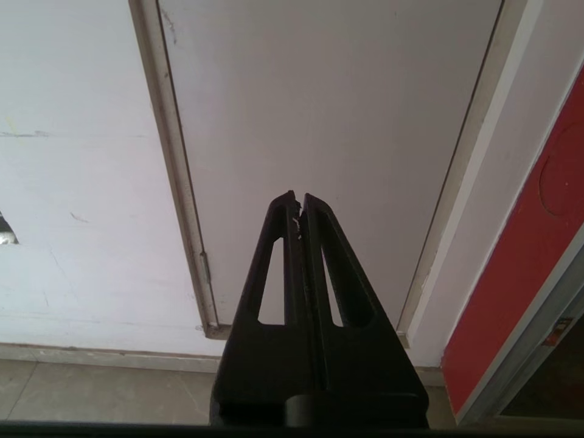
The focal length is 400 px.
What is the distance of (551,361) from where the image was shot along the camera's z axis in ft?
2.581

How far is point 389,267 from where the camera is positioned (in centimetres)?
94.7

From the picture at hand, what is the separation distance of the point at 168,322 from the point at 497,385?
0.813 metres

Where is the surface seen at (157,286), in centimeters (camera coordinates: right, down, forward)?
(-34.2, 17.1, 97.7)

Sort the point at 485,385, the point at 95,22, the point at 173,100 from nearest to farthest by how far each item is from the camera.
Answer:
the point at 95,22 → the point at 173,100 → the point at 485,385

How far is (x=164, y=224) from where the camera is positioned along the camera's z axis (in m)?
0.837

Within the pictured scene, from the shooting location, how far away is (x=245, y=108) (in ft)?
2.274

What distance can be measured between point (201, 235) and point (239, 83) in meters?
0.375

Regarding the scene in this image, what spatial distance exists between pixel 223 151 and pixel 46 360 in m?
1.007

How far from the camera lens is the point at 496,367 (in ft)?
2.659

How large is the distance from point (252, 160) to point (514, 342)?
1.951 ft

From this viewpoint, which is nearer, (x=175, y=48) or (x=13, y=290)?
(x=175, y=48)

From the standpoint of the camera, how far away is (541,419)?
37.13 inches

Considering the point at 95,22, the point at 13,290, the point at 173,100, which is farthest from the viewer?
the point at 13,290

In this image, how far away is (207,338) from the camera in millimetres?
1112

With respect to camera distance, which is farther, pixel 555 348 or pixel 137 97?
pixel 555 348

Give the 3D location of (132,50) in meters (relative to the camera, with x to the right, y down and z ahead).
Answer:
(-0.250, -0.264, 0.600)

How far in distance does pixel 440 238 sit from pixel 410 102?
12.92 inches

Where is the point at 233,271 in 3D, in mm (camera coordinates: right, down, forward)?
(-147, 130, 976)

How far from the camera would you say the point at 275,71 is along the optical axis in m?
0.649

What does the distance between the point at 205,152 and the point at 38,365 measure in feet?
3.303

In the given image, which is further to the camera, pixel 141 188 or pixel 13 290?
pixel 13 290

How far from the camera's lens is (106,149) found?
716mm
